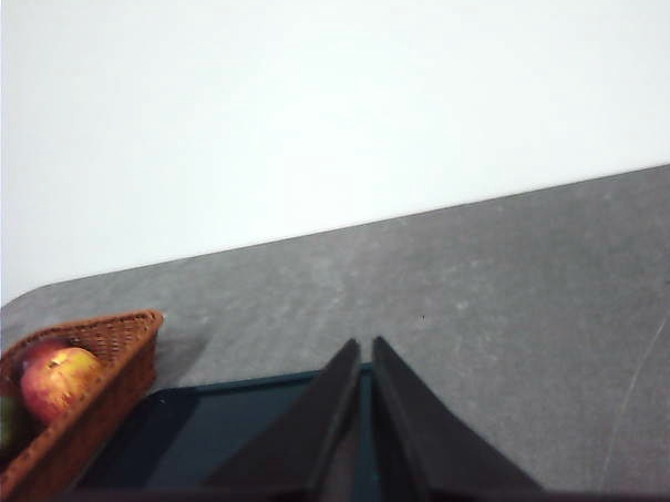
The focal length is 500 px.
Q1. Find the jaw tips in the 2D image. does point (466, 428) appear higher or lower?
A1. lower

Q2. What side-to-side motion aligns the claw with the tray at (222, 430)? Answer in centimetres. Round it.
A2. 12 cm to the left

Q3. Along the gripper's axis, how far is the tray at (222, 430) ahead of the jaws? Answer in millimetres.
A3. about 238 mm

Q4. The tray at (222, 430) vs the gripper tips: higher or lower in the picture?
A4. lower

